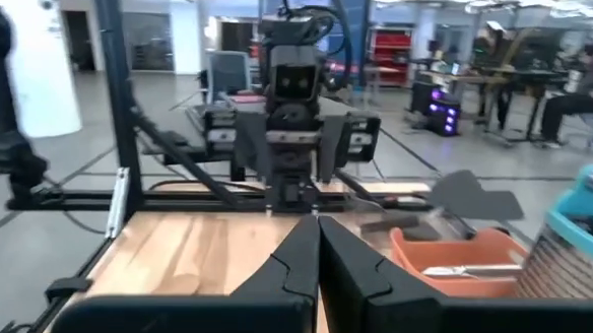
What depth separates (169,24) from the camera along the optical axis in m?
4.898

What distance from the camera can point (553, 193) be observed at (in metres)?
3.131

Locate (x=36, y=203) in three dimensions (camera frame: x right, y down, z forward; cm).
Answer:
(-58.6, 8.3, 72.0)

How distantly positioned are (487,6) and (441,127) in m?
1.873

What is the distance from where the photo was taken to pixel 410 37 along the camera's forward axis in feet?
17.306

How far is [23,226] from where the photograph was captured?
2192 millimetres

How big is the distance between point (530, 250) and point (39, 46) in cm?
448.1

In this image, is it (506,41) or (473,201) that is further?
(506,41)

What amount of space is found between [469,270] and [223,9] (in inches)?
202.64

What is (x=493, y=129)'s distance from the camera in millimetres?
4853

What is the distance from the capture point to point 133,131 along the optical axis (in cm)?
69.1

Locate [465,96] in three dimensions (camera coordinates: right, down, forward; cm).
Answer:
(259.2, -106.7, 516.4)

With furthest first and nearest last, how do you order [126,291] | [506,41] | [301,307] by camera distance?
[506,41]
[126,291]
[301,307]

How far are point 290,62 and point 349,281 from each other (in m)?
0.287

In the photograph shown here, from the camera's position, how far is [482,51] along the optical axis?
4.916 m

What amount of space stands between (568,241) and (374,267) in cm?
39.7

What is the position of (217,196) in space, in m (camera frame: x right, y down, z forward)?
(-0.183, 0.070, 0.763)

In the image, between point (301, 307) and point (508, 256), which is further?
point (508, 256)

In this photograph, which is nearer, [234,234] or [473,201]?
[473,201]

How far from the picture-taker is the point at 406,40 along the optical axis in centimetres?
529.4

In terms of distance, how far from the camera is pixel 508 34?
15.110 ft

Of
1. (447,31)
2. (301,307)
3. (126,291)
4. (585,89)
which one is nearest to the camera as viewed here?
(301,307)

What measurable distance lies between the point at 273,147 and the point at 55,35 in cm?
425.4
